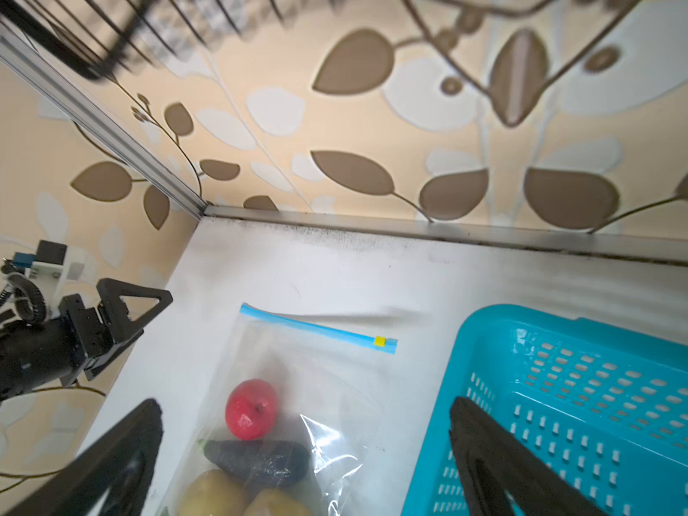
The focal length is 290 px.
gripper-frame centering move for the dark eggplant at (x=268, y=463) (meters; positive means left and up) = (0.039, -0.246)
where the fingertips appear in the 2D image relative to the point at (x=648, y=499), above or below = above
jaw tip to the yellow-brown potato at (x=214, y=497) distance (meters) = 0.311
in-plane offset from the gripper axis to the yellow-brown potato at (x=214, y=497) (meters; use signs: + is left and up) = (0.098, -0.276)
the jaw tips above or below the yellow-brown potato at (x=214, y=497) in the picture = above
